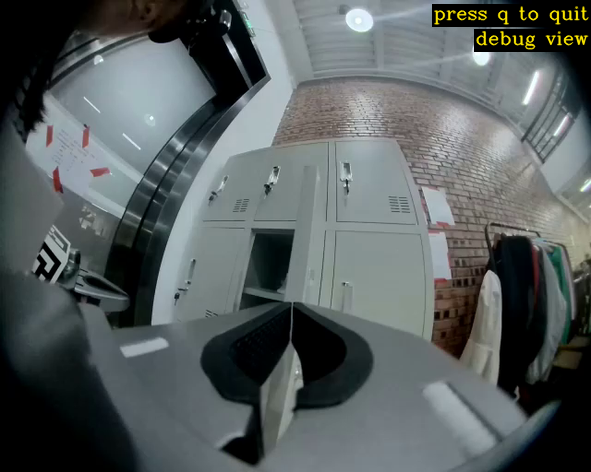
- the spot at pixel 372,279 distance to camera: 32.8 cm
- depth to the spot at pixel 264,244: 50.7 cm
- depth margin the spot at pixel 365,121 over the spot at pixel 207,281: 71.3 cm
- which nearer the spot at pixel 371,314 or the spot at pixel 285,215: the spot at pixel 371,314
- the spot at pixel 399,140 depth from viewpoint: 97.8 cm
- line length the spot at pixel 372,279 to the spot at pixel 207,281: 54.0 cm
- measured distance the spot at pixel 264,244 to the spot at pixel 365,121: 164.5 cm
